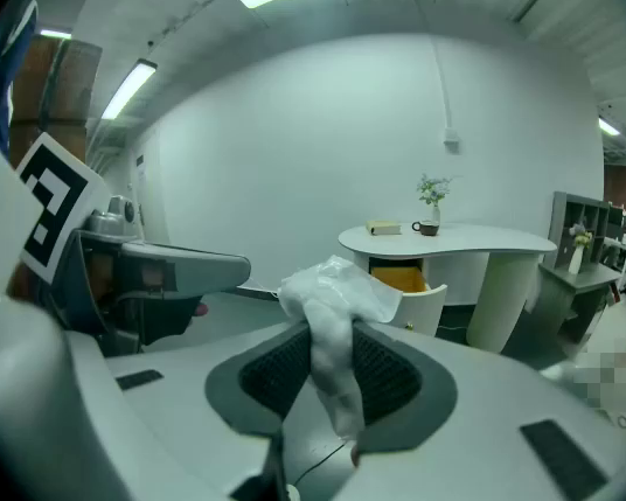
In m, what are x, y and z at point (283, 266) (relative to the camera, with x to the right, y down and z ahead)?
(-0.260, 0.143, 1.539)

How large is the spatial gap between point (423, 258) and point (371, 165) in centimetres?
71.0

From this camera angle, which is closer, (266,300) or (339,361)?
(339,361)

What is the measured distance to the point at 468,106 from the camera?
0.68 meters

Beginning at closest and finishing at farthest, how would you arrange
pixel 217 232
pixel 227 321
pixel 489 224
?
pixel 489 224, pixel 227 321, pixel 217 232

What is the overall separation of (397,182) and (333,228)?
554 mm

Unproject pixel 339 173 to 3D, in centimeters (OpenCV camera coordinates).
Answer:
(17.5, -53.2, 113.8)

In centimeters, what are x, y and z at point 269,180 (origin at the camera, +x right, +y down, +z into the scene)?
(-35.5, -55.1, 133.0)

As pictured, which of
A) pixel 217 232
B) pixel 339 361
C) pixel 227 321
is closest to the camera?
pixel 339 361

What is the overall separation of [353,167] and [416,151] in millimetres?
437

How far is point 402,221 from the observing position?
1098 millimetres

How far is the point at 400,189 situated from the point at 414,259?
1.787 ft

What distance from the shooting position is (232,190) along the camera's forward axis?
1.48 meters

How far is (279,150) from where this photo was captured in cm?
122.2

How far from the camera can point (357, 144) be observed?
103.1 centimetres

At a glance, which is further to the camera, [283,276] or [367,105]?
[283,276]

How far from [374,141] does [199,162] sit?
1.67m

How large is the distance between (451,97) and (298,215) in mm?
1397

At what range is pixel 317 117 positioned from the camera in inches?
41.45

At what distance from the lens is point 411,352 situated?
0.195 feet

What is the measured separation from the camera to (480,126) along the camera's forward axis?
700 mm

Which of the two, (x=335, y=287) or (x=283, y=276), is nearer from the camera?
(x=335, y=287)

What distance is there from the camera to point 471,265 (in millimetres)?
1005
